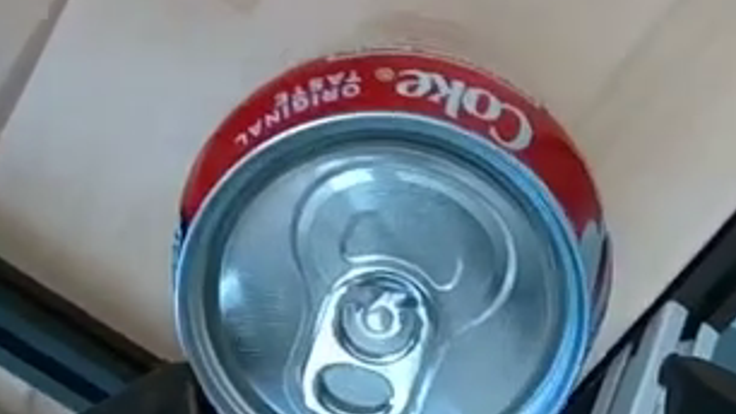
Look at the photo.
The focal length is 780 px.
Input: Compute the depth of the point at (232, 273) in camera coordinates. In centimetres, please.
Output: 11.2
Input: Compute the depth of the point at (188, 34) in camera coordinates. In centimetres, please.
Output: 21.7
Input: Compute the depth of the point at (280, 333) in camera coordinates. In centimetres, please.
Output: 11.4
Input: Compute the depth of the point at (229, 350) in camera coordinates. In centimetres, please.
Output: 11.5
Input: Compute the depth of the point at (145, 222) in camera coordinates. In centimetres, please.
Output: 23.3
Input: Compute the depth of the point at (10, 246) in camera coordinates. In centimetres, please.
Output: 23.8
Input: From where this photo was taken, how far away is the point at (564, 280) in centimetres?
Output: 11.0
